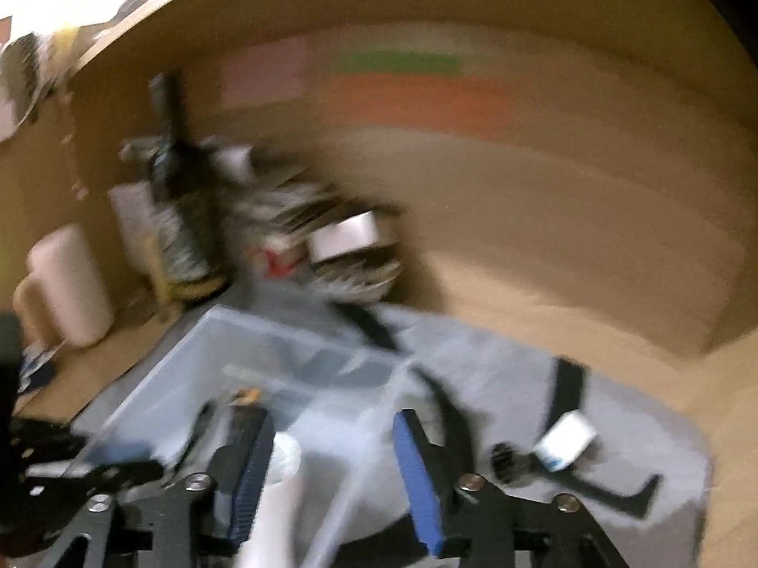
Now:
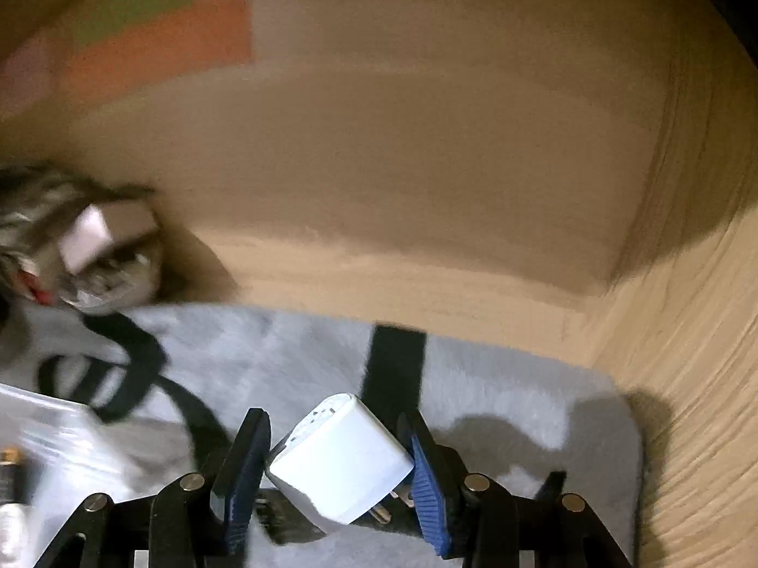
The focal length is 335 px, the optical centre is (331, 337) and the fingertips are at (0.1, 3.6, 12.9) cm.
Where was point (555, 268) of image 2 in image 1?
[670, 335]
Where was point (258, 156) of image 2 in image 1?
[495, 214]
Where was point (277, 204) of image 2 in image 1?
[501, 253]
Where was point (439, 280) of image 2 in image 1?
[596, 332]
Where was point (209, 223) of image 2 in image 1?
[441, 253]
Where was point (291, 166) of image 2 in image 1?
[517, 228]
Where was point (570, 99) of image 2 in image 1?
[699, 217]
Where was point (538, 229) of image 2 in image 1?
[664, 305]
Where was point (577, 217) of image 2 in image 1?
[690, 301]
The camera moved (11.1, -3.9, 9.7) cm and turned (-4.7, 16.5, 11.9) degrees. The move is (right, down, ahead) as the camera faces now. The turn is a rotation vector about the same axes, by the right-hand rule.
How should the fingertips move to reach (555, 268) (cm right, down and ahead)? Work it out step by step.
In image 1: (670, 335)
Lens distortion: too large to triangulate
Depth ≈ 24.6 cm
Right of the camera ≈ 20.0 cm
Down from the camera ≈ -6.2 cm
From the fingertips = (right, down, depth) - fingertips = (20.0, -6.2, 24.6) - (0.1, 3.6, 12.9) = (19.9, -9.8, 11.7) cm
Between the fingers? no
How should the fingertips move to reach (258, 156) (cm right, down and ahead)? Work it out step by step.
In image 1: (495, 214)
Lens distortion: too large to triangulate
Depth ≈ 24.3 cm
Right of the camera ≈ -6.1 cm
Down from the camera ≈ -14.9 cm
From the fingertips = (right, down, depth) - fingertips = (-6.1, -14.9, 24.3) - (0.1, 3.6, 12.9) = (-6.2, -18.5, 11.4) cm
Between the fingers? no
